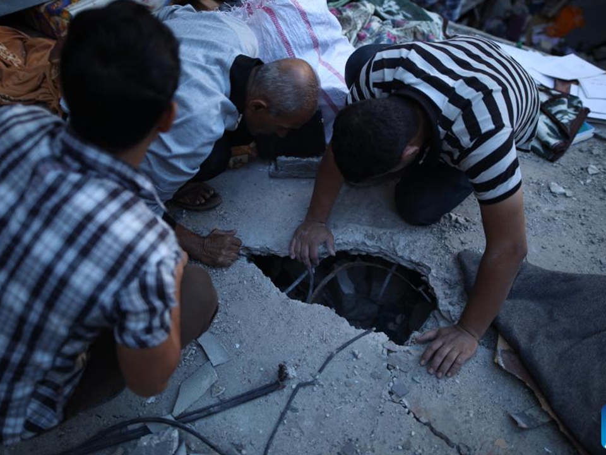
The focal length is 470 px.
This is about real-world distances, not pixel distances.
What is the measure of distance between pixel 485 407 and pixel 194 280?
52.5 inches

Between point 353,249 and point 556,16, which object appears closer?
point 353,249

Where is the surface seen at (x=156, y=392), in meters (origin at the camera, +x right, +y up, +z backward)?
(-0.43, -0.49, -1.36)

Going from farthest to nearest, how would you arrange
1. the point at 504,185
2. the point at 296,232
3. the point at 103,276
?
the point at 296,232 → the point at 504,185 → the point at 103,276

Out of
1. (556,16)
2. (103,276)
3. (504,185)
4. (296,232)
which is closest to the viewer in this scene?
(103,276)

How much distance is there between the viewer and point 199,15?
2.58 meters

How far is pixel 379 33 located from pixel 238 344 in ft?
8.96

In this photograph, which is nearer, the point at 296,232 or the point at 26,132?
the point at 26,132

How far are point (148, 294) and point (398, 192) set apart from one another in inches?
75.5

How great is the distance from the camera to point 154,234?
3.42 feet

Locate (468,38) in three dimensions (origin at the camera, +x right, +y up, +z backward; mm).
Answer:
(811, 925, -2335)

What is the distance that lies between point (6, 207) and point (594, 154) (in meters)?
3.54

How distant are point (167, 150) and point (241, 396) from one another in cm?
113

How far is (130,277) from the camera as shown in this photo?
102 cm

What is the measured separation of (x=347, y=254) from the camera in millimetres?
2725

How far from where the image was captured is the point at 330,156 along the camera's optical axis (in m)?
2.40

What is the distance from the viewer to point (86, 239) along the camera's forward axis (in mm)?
989

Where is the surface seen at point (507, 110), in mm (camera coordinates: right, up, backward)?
(828, 475, -1935)

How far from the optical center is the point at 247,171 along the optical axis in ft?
9.62

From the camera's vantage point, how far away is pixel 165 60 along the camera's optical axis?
1017 millimetres

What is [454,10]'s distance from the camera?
5.35 meters

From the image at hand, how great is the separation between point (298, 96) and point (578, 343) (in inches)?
64.6
